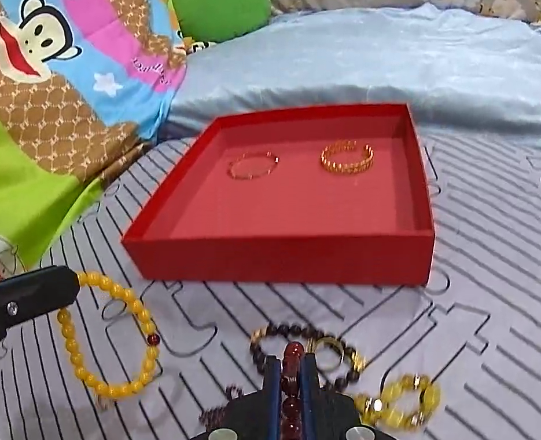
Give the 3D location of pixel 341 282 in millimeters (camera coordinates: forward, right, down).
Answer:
(254, 51, 45)

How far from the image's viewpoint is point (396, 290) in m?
0.24

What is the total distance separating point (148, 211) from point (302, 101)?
1.065ft

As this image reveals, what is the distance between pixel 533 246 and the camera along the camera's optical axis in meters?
0.24

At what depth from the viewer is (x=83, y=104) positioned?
1.774ft

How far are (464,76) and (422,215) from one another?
386 millimetres

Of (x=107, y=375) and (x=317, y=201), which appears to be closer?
(x=107, y=375)

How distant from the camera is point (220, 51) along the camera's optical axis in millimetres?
909

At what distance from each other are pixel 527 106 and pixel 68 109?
71.6 centimetres

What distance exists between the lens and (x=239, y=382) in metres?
0.21

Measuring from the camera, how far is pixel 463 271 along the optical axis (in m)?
0.24

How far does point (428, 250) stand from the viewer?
0.706ft

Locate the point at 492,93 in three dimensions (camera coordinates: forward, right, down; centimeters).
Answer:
(43.7, 32.0, -20.3)

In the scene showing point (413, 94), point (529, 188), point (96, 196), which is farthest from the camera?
point (96, 196)

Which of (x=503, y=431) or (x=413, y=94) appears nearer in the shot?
(x=503, y=431)

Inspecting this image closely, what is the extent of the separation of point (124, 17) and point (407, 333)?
2.780 feet

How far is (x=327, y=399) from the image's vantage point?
0.09 meters
